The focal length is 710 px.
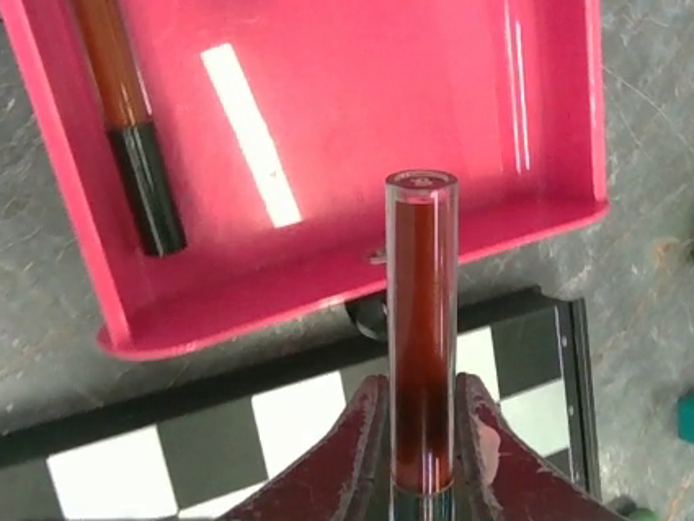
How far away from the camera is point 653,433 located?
1.303 feet

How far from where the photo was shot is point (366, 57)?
0.787 ft

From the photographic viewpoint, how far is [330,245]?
249 mm

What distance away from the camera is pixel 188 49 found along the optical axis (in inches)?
8.52

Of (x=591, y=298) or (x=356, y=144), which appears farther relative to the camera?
(x=591, y=298)

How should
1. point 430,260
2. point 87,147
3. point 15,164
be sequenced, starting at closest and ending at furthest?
point 430,260 → point 87,147 → point 15,164

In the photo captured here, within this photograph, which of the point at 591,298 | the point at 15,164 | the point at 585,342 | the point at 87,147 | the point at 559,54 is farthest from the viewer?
the point at 591,298

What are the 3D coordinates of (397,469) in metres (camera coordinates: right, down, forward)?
(0.010, 0.039, 0.128)

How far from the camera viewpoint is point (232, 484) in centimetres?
27.2

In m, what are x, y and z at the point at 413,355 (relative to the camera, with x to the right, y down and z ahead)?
(0.012, 0.017, 0.123)

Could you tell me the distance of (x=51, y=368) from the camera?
282 millimetres

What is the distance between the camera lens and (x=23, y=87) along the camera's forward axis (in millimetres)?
268

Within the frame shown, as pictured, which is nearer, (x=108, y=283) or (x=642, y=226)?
(x=108, y=283)

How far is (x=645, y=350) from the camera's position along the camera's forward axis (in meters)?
0.387

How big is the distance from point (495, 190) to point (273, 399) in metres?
0.117

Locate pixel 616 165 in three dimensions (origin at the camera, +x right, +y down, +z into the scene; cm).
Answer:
(14.3, -5.0, 36.3)

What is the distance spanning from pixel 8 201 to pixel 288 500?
226 mm

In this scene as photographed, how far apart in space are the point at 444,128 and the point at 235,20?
3.20 inches

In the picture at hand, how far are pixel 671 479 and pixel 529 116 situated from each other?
0.271 meters

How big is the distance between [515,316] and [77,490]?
186 mm

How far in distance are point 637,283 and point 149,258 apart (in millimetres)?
271

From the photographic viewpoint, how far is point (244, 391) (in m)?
0.278
